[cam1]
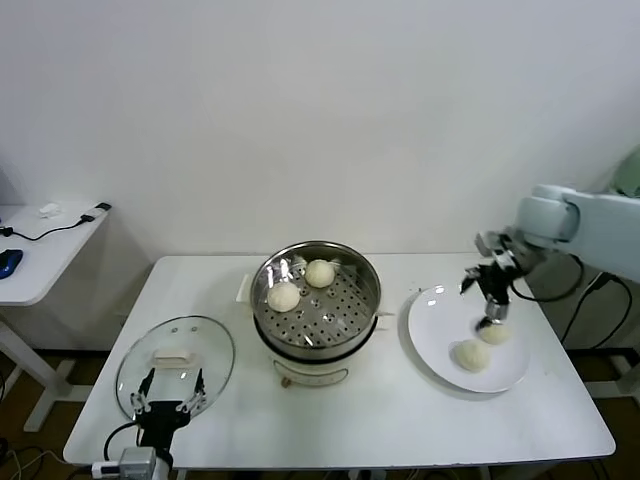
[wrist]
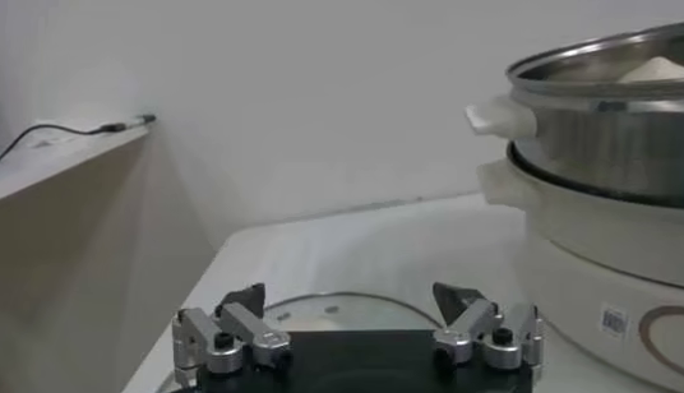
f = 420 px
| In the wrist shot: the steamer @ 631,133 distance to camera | 24 centimetres |
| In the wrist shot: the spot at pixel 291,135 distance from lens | 69 centimetres |
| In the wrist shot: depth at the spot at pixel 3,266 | 83 centimetres |
